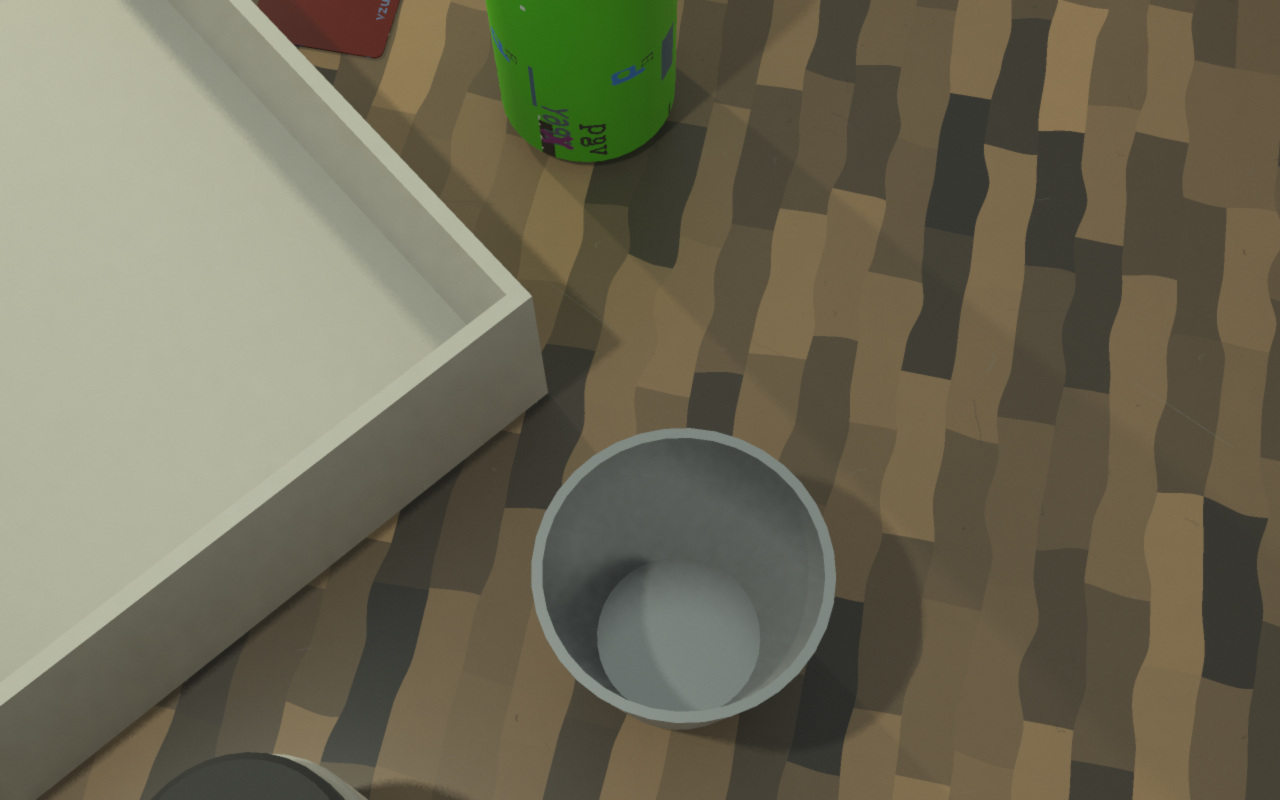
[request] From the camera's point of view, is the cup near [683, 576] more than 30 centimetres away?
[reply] Yes.
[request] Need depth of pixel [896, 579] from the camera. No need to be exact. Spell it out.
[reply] Forty-nine centimetres.
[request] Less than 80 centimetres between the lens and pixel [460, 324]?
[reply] Yes.
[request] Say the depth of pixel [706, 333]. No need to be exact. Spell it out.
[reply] Fifty-three centimetres.
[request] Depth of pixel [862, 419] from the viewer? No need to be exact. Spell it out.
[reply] Fifty-one centimetres.
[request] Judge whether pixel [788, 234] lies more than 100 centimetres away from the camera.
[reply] No.
